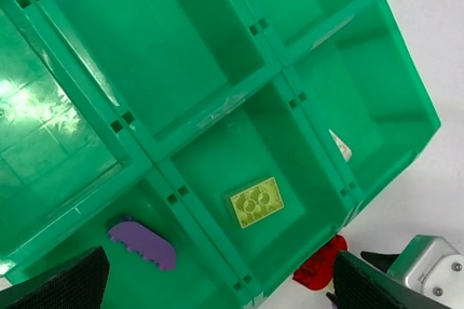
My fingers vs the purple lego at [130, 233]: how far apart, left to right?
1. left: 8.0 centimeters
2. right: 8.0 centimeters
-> 1
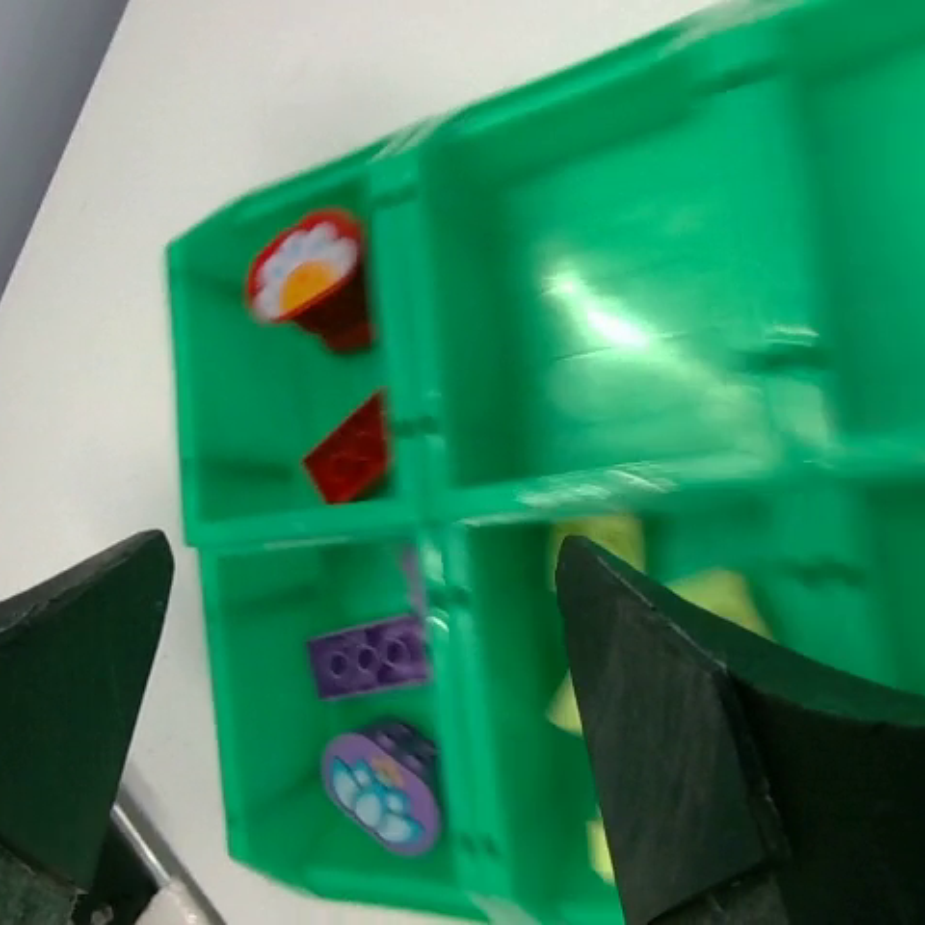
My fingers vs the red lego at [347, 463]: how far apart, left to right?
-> left: 1.4 centimeters
